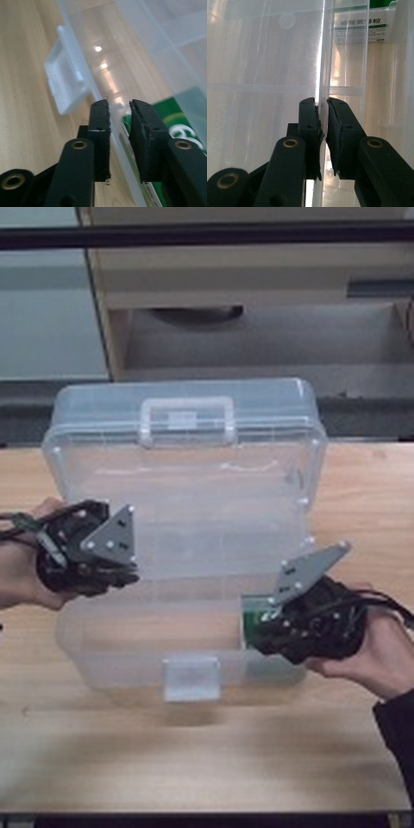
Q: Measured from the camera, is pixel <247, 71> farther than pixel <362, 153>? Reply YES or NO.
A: YES
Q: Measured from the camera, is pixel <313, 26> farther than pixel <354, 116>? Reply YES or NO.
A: YES
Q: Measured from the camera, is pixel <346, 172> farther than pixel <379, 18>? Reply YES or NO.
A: NO
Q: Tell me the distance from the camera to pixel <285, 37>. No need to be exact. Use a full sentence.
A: The distance from the camera to pixel <285, 37> is 7 in.
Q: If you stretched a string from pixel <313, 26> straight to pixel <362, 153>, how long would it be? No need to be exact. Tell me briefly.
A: Straight-line distance, pixel <313, 26> to pixel <362, 153>: 6 in.
